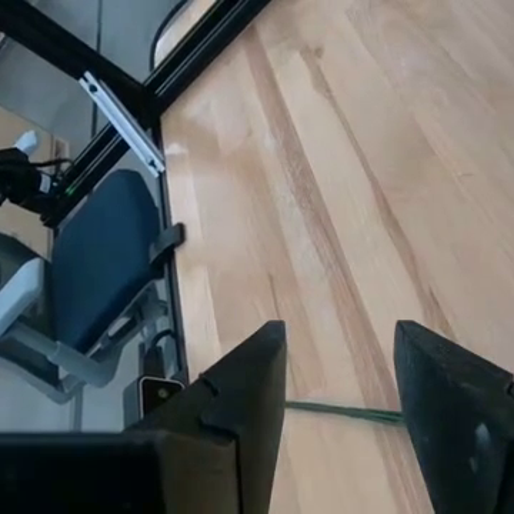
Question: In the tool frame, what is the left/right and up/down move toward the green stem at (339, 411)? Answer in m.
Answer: Right by 0.019 m, then down by 0.142 m.

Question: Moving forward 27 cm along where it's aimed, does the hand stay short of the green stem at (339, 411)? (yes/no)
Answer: No.

